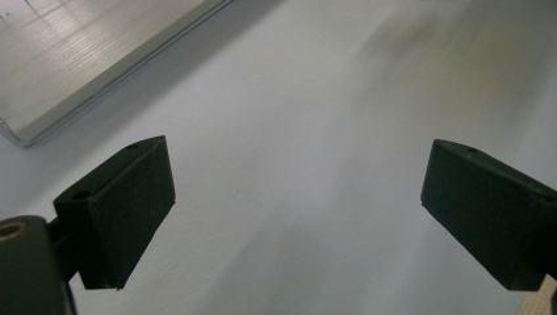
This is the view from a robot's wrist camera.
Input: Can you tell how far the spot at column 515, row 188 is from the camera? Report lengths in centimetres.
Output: 6.3 cm
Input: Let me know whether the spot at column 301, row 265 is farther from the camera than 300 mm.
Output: No
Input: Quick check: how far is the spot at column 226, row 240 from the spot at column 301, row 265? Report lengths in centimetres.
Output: 3.9 cm
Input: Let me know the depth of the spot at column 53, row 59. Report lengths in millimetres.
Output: 216 mm
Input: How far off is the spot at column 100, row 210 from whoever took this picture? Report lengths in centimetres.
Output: 6.8 cm
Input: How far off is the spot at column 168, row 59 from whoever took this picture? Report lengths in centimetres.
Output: 22.4 cm
